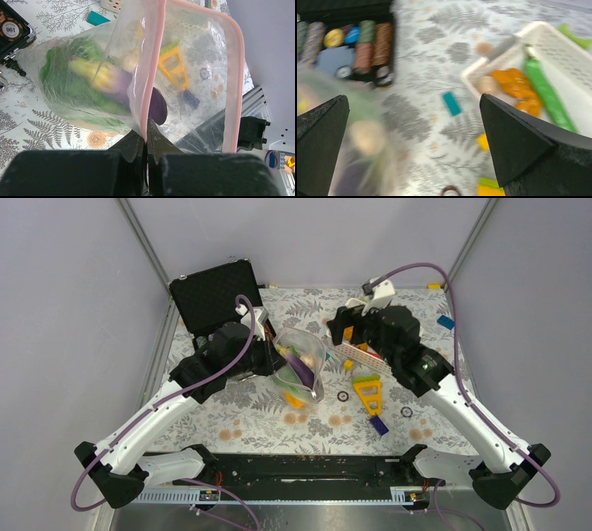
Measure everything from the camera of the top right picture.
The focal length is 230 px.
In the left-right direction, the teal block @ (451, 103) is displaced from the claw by 77 mm right.
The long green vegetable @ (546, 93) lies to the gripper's right.
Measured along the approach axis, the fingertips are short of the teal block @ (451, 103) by 182 mm.
